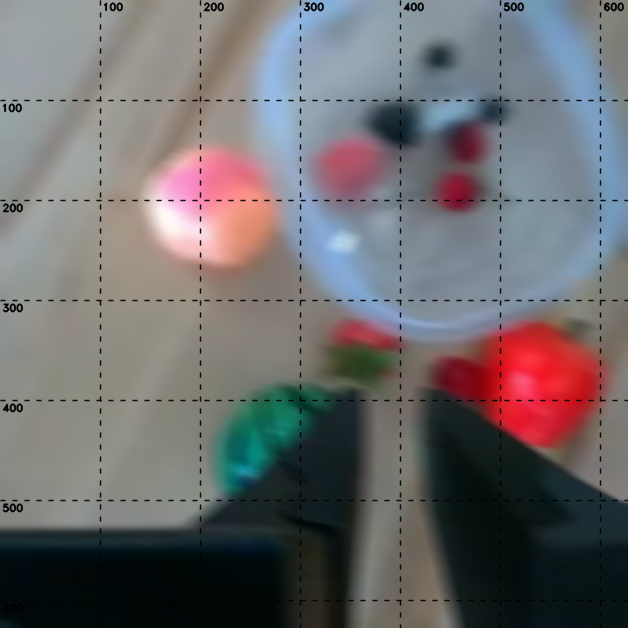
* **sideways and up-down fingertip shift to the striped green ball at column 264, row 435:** Left: 4.4 centimetres and down: 6.1 centimetres
